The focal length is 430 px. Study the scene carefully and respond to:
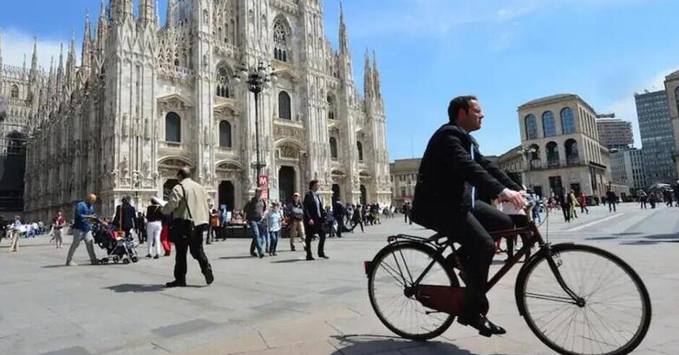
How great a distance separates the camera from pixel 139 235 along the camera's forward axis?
1951 cm

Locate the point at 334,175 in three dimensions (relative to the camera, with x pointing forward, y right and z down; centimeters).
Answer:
(3929, -49, -17)

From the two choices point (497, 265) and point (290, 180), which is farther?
point (290, 180)

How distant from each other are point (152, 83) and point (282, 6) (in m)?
15.5

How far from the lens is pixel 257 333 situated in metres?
3.30

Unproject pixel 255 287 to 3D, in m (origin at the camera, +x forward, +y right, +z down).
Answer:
(5.60, -1.09, 1.43)

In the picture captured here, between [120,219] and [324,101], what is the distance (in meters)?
28.7

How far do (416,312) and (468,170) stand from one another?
110 cm

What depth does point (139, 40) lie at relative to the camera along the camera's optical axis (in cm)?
2789

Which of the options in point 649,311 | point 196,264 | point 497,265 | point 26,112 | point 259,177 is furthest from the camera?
point 26,112

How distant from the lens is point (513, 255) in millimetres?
2856

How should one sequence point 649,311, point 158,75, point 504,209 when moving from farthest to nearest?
point 158,75
point 504,209
point 649,311

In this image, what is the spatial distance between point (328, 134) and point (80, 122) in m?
20.3

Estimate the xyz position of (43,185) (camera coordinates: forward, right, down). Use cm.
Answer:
(4265, -2975, 78)

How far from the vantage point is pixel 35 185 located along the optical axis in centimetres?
4571

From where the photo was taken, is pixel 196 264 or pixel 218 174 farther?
pixel 218 174

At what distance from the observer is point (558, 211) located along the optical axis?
35.4 m

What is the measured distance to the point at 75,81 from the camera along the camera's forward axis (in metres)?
38.4

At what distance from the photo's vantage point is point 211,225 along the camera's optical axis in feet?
55.7

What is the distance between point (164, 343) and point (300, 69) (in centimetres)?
3627

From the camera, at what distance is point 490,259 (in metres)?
2.65

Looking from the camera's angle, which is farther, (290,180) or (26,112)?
(26,112)

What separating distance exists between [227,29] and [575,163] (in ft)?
144
